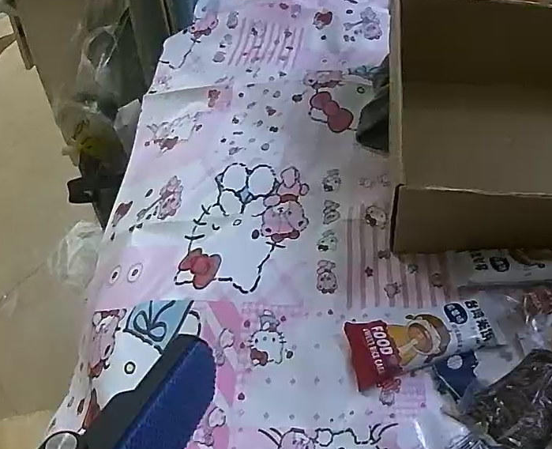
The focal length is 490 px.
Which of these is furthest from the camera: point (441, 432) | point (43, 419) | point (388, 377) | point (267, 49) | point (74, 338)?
point (74, 338)

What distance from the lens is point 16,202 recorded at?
3.992ft

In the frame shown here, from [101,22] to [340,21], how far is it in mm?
423

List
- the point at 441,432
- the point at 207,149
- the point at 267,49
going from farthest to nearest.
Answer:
1. the point at 267,49
2. the point at 207,149
3. the point at 441,432

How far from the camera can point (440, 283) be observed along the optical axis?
32.9cm

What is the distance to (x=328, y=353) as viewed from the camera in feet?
0.991

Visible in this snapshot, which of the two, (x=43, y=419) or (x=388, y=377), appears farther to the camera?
(x=43, y=419)

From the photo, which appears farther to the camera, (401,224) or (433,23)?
(433,23)

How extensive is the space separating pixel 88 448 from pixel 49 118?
63.50 inches

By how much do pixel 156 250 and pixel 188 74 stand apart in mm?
260

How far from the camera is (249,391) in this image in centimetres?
29.2

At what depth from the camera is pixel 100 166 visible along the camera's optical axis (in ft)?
2.748

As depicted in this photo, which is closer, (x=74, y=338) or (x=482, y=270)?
(x=482, y=270)

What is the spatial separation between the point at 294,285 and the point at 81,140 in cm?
61.6

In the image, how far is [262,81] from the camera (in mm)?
527

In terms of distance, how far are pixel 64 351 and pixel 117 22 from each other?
60.3cm

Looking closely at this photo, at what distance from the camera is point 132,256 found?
1.295ft

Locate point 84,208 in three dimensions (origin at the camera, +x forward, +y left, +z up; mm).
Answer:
(1135, 477, 34)

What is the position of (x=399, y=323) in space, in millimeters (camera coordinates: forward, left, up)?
(311, -80, -66)

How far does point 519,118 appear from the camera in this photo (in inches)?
15.44

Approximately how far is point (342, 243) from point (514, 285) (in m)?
0.130

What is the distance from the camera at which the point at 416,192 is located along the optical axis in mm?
274

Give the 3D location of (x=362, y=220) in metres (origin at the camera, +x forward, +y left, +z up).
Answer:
(0.379, -0.068, 0.003)
